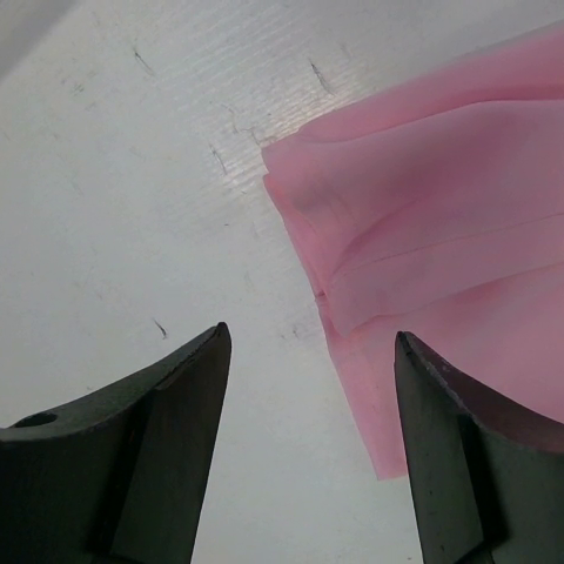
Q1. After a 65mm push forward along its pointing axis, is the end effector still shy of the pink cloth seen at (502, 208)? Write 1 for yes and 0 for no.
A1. 1

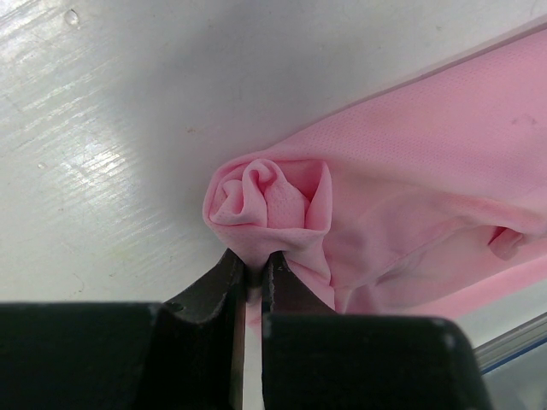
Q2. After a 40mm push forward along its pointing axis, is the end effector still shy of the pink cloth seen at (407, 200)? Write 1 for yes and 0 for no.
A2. 0

